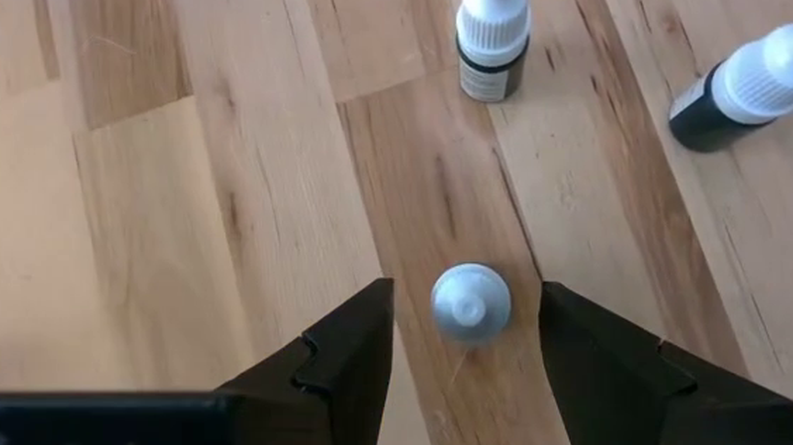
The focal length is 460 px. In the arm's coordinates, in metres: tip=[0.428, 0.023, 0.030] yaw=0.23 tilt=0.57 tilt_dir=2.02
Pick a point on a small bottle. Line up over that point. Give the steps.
Small bottle: at (757, 86)
Spot straight below the gripper: (475, 304)
Gap right in the image ≈ 0.061 m
Gap up in the image ≈ 0.044 m
Image right, in the arm's axes = (cos(yaw), sin(yaw)) = (cos(0.23), sin(0.23)) = (0.974, 0.228)
Image up, in the arm's axes = (-sin(yaw), cos(yaw)) = (-0.228, 0.974)
Move = gap right · image right + gap up · image up = 0.061 · (0.974, 0.228) + 0.044 · (-0.228, 0.974) = (0.049, 0.057) m
Goal = tip + move = (0.428, 0.023) + (0.049, 0.057) = (0.477, 0.080) m
Length of the move = √(0.049² + 0.057²) = 0.075 m
Lined up before moving (within 0.02 m)? 0.075 ≥ 0.02, so no
